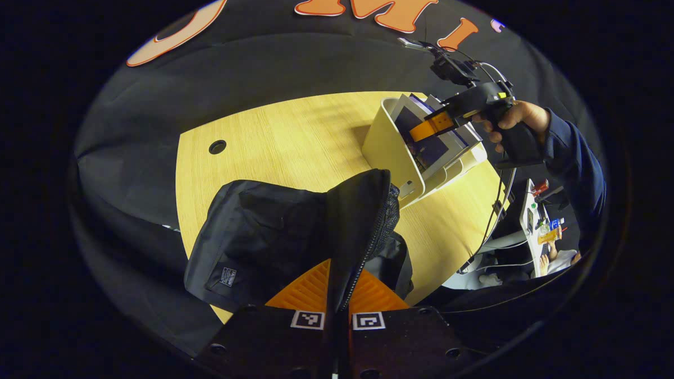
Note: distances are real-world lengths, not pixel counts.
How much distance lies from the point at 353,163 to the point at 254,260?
0.38 metres

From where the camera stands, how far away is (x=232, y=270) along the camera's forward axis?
28.4cm

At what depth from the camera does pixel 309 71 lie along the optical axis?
0.45 metres

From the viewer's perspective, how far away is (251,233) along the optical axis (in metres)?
0.34

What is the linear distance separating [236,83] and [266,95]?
125 millimetres

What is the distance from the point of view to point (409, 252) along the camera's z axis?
417 mm

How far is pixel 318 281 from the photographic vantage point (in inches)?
4.00

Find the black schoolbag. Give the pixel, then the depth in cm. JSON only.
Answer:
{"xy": [270, 235], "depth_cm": 34.0}

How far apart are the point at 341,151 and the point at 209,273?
498 millimetres

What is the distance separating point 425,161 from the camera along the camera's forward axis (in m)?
0.34

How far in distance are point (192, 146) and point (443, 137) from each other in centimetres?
68.2

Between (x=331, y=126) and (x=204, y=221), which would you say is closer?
(x=204, y=221)

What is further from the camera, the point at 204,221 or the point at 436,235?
the point at 436,235

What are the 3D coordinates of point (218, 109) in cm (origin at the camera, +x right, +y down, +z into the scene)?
(-38.7, -30.3, 43.9)

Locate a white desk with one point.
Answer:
(531,224)

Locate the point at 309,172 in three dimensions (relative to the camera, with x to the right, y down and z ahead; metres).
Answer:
(-0.071, -0.052, 0.466)

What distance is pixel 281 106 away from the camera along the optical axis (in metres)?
0.56

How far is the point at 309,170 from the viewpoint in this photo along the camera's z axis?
467mm

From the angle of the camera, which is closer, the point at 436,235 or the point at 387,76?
the point at 436,235
